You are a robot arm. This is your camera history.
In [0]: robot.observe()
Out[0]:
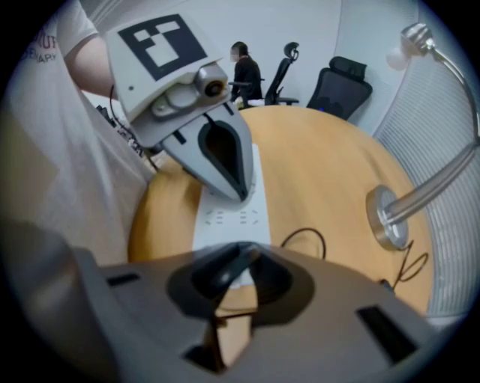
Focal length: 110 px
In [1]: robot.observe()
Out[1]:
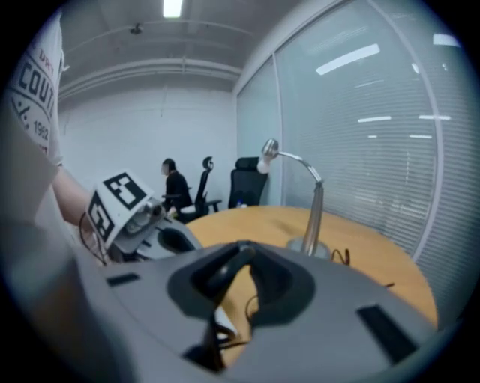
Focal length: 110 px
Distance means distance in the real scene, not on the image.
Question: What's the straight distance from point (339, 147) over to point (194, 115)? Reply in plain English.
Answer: Roughly 218.5cm in a straight line.

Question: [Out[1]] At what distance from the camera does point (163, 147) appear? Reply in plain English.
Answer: About 166.5cm from the camera.

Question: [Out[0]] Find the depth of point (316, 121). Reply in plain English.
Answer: Roughly 35.6cm.

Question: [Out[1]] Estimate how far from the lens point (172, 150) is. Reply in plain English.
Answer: Somewhere near 172.7cm.

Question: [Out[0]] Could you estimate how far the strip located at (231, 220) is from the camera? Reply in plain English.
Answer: 13.6cm or so.

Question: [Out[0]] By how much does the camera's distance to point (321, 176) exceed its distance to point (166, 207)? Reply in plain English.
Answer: Around 2.9cm, I think.

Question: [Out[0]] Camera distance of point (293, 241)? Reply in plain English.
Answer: Its depth is about 14.3cm.

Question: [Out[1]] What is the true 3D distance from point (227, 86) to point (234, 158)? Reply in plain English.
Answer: I get 158.3cm.

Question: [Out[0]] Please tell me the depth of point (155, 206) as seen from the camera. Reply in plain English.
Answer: Its depth is about 17.9cm.

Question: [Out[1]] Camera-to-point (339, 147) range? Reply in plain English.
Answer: 54.2cm, roughly.

